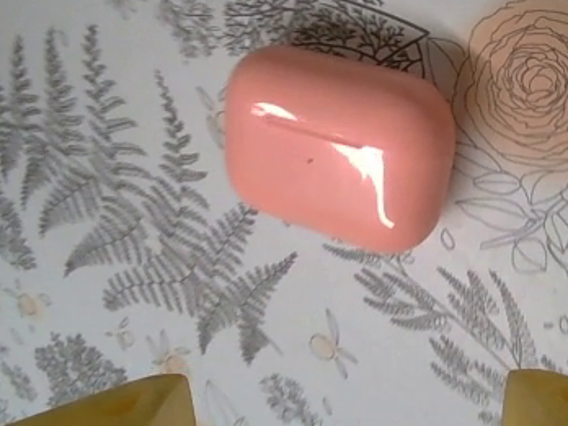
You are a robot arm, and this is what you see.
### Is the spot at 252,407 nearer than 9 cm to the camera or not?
No

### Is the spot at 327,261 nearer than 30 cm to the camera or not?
Yes

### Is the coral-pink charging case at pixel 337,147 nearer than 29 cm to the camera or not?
Yes

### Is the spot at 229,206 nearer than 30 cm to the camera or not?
Yes

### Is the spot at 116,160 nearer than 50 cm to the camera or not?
Yes

